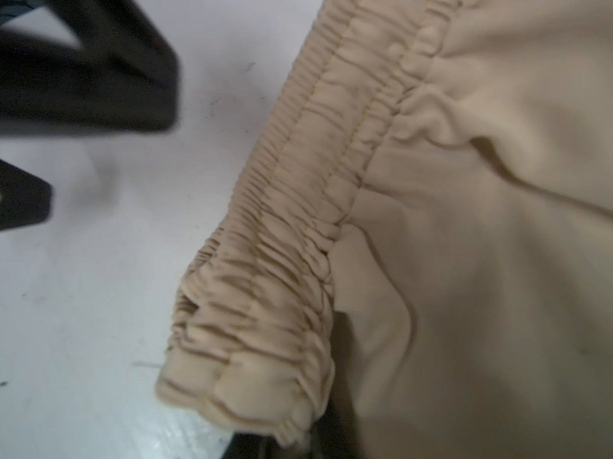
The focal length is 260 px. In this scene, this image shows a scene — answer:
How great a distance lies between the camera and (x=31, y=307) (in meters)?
0.108

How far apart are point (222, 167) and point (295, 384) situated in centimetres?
10.5

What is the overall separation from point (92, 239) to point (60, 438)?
0.251 ft

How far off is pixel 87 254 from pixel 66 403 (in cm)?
5.9

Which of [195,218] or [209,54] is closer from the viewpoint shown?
[195,218]

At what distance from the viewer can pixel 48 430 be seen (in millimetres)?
92

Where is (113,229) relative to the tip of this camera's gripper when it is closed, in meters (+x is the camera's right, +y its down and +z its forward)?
(-0.090, -0.049, 0.029)

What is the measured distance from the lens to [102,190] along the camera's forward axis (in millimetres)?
132

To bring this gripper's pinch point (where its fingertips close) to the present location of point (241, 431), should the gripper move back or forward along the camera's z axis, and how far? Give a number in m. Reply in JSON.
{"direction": "back", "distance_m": 0.031}

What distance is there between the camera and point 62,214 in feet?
0.415

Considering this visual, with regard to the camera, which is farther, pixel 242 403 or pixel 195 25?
pixel 195 25

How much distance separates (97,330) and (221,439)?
68 millimetres

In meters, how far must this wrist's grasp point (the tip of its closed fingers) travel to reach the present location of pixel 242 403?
0.027

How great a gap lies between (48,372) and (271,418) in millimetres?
101

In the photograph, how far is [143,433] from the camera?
3.65 inches

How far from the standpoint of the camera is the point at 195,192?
13.1 cm

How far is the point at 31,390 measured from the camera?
0.317 feet

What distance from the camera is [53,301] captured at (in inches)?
4.32

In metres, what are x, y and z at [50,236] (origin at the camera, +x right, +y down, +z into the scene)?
(-0.130, 0.003, 0.122)

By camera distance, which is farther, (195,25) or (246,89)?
(195,25)

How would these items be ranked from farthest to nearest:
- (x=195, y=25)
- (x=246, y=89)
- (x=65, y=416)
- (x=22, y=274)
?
(x=195, y=25), (x=246, y=89), (x=22, y=274), (x=65, y=416)

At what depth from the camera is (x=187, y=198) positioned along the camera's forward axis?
13.0cm

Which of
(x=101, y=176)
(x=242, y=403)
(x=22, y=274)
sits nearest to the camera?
(x=242, y=403)

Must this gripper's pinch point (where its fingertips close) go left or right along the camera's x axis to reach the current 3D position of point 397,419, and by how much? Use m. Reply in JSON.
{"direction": "right", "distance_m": 0.040}

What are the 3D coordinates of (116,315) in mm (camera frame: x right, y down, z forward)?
(-84, 35, 108)

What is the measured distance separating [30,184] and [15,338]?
6.5cm

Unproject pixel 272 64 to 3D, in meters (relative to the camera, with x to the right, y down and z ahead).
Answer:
(-0.023, -0.103, 0.169)
